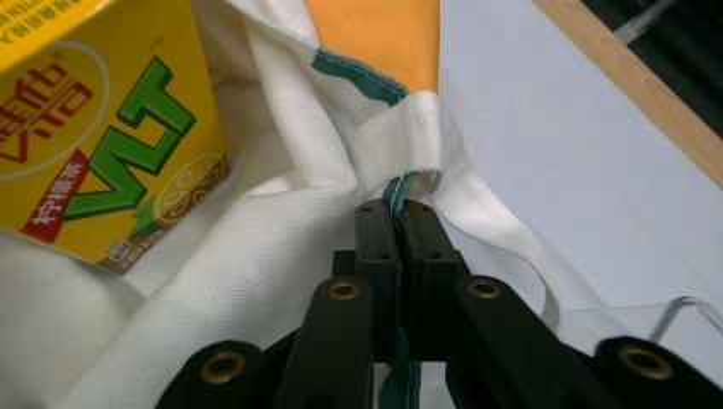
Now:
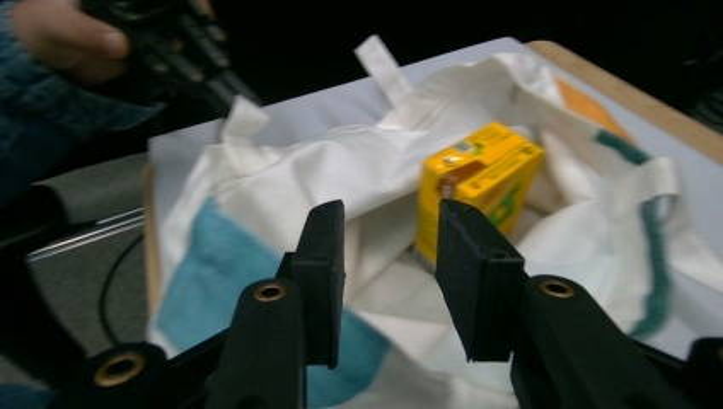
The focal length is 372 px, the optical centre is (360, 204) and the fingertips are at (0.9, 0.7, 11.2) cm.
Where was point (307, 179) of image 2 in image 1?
out of view
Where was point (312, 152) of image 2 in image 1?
out of view
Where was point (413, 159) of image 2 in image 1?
out of view
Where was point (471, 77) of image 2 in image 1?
out of view
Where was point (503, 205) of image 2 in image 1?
[153, 115]
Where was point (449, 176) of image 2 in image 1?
out of view
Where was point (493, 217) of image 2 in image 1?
[135, 145]
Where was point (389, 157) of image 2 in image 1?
out of view
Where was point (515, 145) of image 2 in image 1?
out of view
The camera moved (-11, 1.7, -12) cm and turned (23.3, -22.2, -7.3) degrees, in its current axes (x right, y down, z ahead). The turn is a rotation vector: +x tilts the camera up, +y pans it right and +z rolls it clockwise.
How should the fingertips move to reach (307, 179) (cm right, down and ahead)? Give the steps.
Match in image 1: out of view, so can't triangulate
Depth by eye ≈ 24.4 cm
Right of the camera = (x - centre x) × depth / focal length = (307 - 360) × 24.4 / 372 = -3.5 cm
Down from the camera = (y - centre y) × depth / focal length = (179 - 204) × 24.4 / 372 = -1.6 cm
From the fingertips = (right, down, depth) - fingertips = (-3.5, -1.6, 24.4) - (0.9, 0.7, 11.2) = (-4.4, -2.3, 13.2) cm
Would the fingertips close on that exact spot? no
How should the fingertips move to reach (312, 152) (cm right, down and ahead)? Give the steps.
Match in image 1: out of view, so can't triangulate
Depth by eye ≈ 25.0 cm
Right of the camera = (x - centre x) × depth / focal length = (312 - 360) × 25.0 / 372 = -3.2 cm
Down from the camera = (y - centre y) × depth / focal length = (152 - 204) × 25.0 / 372 = -3.5 cm
From the fingertips = (right, down, depth) - fingertips = (-3.2, -3.5, 25.0) - (0.9, 0.7, 11.2) = (-4.1, -4.2, 13.8) cm
Would the fingertips close on that exact spot? no
